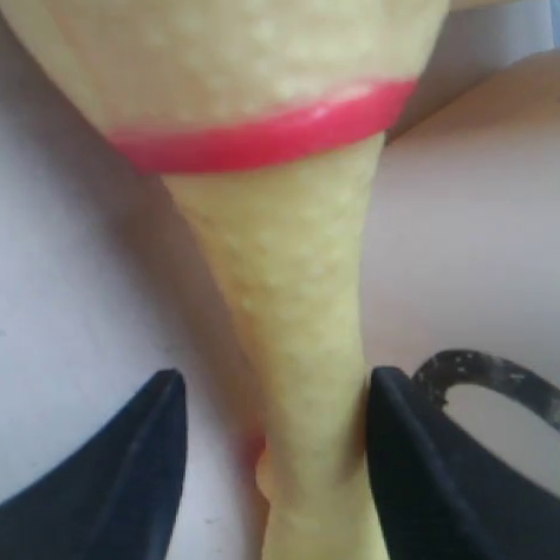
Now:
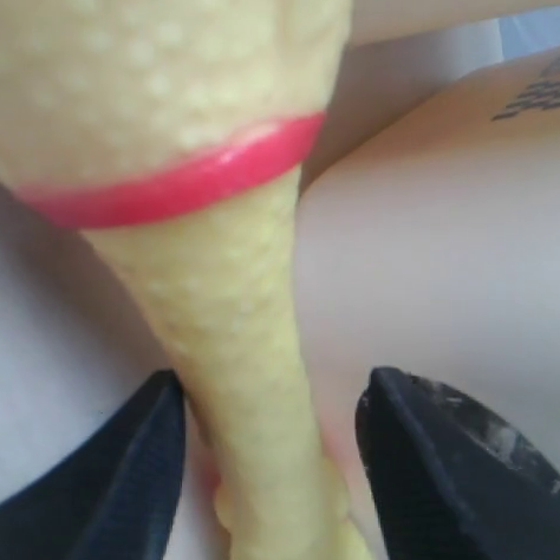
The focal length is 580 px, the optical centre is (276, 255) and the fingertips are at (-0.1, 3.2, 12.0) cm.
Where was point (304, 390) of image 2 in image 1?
[359, 363]
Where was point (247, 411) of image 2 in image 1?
[302, 376]
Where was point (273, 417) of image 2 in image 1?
[327, 386]
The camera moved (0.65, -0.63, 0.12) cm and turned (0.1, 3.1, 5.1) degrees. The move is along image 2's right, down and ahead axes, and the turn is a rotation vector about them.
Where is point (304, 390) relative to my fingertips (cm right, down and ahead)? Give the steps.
Same point in image 1: (359, 363)
Lens distortion: small
Corrected for the turn = (359, 363) rotated by (-0.1, -3.1, -5.1) degrees = (336, 357)
Disparity in y = 357 - 390 = -33 px
Pixels from centre = 357 - 255 = 102 px
Depth = (focal length * move down - pixels from centre * move ahead) / disparity = (580 * (-0.63) - 102 * 0.12) / (-33) = (-365.4 - 12.24) / (-33) = -377.64 / (-33) = 11.4 cm
Right of the camera = (x - centre x) * depth / focal length = (304 - 276) * 11.4 / 580 = 0.6 cm
Down from the camera = (y - centre y) * depth / focal length = (390 - 255) * 11.4 / 580 = 2.7 cm
From the fingertips = (right, down, depth) - fingertips = (0.6, 2.7, 11.4) - (-0.1, 3.2, 12.0) = (0.7, -0.5, -0.6) cm
Between the fingers? yes
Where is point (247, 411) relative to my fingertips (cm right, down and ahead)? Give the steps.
Same point in image 1: (302, 376)
Lens distortion: small
Corrected for the turn = (302, 376) rotated by (-0.1, -3.1, -5.1) degrees = (281, 375)
Disparity in y = 375 - 411 = -36 px
Pixels from centre = 375 - 255 = 120 px
Depth = (focal length * move down - pixels from centre * move ahead) / disparity = (580 * (-0.63) - 120 * 0.12) / (-36) = (-365.4 - 14.4) / (-36) = -379.8 / (-36) = 10.6 cm
Right of the camera = (x - centre x) * depth / focal length = (247 - 276) * 10.6 / 580 = -0.5 cm
Down from the camera = (y - centre y) * depth / focal length = (411 - 255) * 10.6 / 580 = 2.9 cm
From the fingertips = (right, down, depth) - fingertips = (-0.5, 2.9, 10.6) - (-0.1, 3.2, 12.0) = (-0.4, -0.3, -1.4) cm
Between the fingers? yes
